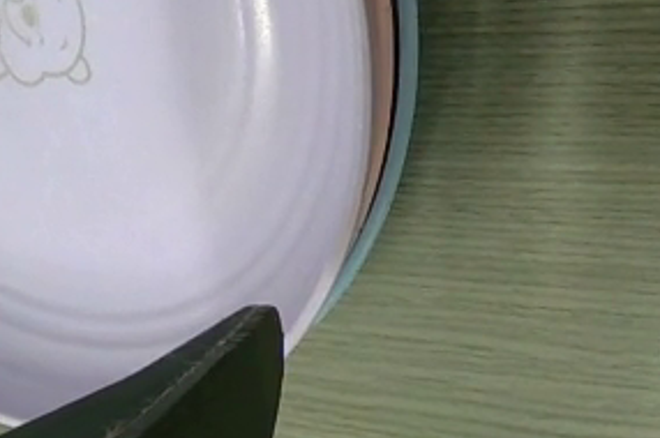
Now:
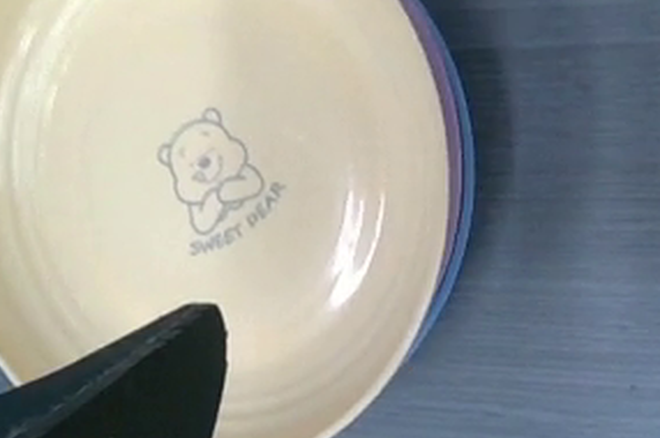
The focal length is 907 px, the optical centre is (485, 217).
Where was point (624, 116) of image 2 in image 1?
out of view
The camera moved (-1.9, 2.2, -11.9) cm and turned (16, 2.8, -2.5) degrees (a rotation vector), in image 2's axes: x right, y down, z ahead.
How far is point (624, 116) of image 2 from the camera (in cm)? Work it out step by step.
Same point in image 1: out of view, so can't triangulate
Depth ≈ 30.8 cm
